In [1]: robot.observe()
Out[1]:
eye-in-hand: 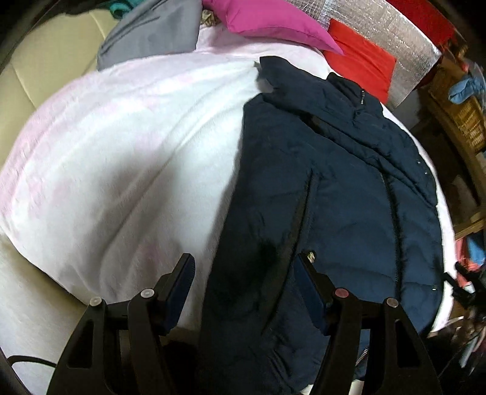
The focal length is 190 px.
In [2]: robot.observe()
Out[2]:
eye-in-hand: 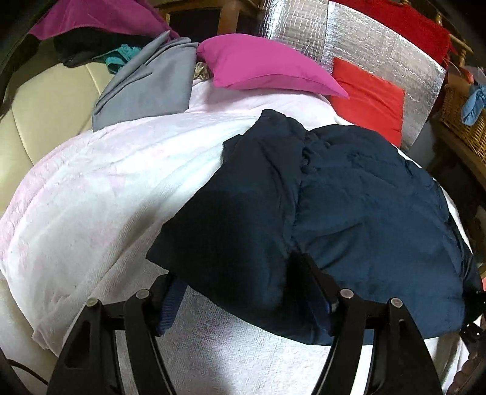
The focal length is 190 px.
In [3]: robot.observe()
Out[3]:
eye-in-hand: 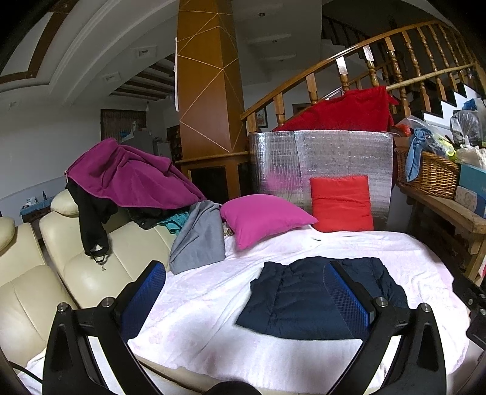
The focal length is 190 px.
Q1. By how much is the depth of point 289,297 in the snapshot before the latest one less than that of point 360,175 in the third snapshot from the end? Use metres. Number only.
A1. 0.116

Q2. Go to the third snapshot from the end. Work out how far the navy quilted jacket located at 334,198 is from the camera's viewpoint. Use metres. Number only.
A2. 0.175

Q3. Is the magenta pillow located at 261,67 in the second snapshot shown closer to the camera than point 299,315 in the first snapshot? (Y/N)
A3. N

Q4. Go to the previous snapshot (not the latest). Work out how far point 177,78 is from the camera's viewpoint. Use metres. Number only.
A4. 0.392

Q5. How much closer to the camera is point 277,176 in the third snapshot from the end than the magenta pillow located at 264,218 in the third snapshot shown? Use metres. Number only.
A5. 0.644

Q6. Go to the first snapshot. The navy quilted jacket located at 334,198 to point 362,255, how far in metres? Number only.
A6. 0.067

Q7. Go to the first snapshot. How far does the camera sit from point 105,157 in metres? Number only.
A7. 0.164

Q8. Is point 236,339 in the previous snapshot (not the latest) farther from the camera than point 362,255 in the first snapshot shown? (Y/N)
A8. N

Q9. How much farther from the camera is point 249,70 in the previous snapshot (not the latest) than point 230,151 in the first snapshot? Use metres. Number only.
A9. 0.132

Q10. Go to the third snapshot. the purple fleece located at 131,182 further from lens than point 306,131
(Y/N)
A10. N

